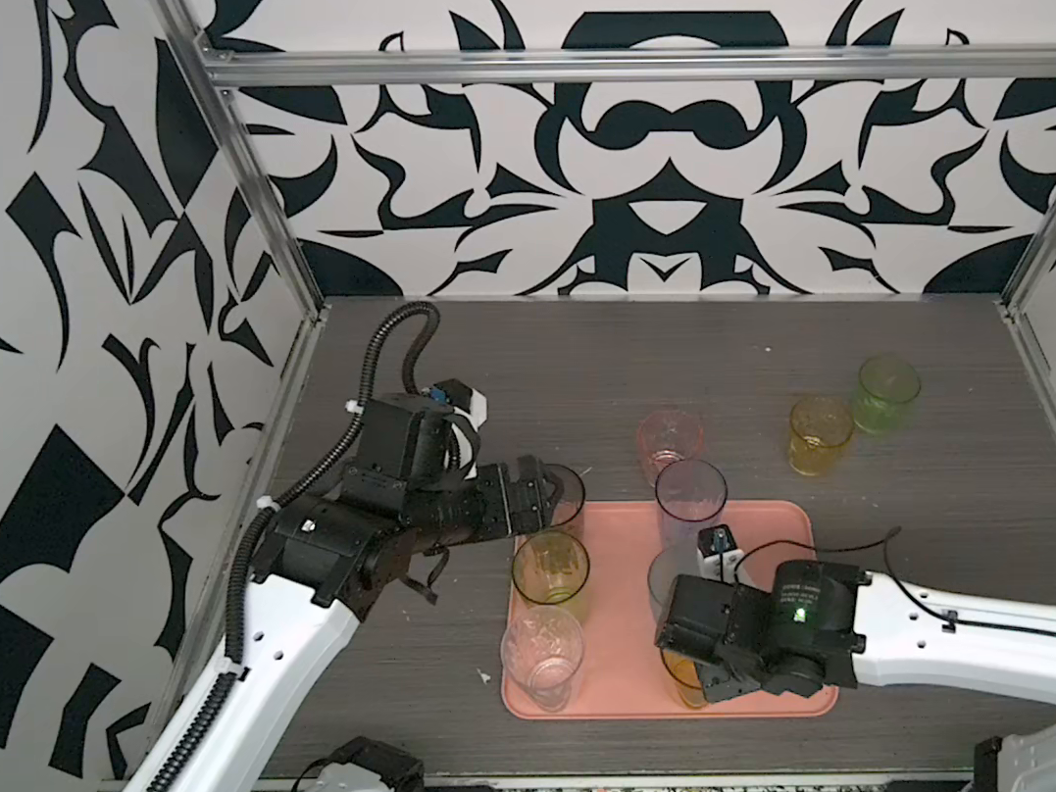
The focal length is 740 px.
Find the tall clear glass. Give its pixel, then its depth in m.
(543, 658), 0.850 m
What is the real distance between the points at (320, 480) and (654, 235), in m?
0.765
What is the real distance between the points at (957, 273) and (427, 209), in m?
0.877
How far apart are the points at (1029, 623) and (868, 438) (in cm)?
62.6
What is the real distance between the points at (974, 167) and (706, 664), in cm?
87.7
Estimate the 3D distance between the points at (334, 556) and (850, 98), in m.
0.884
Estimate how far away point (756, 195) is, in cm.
115.0
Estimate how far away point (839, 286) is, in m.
1.275
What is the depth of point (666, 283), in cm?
127.5
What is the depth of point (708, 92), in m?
1.015
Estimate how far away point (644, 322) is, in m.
1.244
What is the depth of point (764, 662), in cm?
53.1
